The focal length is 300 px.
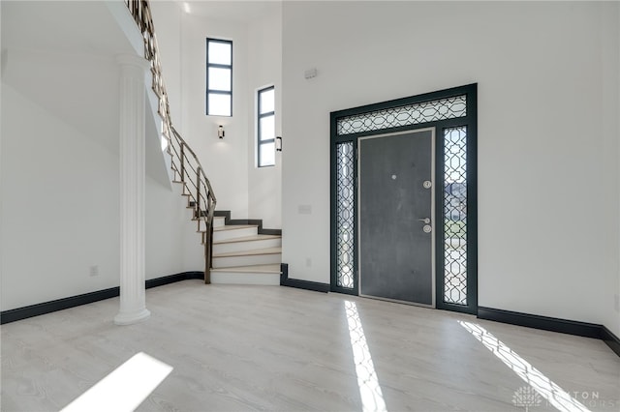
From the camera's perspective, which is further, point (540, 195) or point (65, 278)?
point (65, 278)

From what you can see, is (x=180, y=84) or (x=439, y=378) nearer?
(x=439, y=378)

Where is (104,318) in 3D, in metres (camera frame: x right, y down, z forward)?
(-2.23, 1.22, 3.30)

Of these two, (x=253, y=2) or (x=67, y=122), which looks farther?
(x=253, y=2)

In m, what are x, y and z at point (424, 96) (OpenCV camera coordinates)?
(1.33, -1.28, 3.53)

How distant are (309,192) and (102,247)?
9.32 ft

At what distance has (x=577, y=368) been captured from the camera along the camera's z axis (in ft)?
7.30

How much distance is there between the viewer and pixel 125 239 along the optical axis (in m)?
3.18

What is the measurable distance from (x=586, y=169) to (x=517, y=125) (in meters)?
0.71

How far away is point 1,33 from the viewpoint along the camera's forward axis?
2535 millimetres

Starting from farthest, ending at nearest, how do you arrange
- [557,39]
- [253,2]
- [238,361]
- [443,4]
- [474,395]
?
1. [253,2]
2. [443,4]
3. [557,39]
4. [238,361]
5. [474,395]

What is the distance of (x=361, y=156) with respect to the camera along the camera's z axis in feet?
13.2

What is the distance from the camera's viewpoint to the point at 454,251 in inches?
135

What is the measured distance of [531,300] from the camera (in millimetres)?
3010

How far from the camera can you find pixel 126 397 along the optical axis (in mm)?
1896

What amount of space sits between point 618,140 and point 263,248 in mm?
4720

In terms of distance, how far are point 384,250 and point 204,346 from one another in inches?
91.2

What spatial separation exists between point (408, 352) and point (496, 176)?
2007 mm

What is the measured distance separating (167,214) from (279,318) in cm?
274

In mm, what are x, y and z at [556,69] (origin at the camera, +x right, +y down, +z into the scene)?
(2336, -1299, 2883)

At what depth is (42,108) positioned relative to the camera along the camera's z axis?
3.34m

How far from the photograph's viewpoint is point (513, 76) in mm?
3070

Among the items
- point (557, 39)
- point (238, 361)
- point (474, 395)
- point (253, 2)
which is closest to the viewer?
point (474, 395)
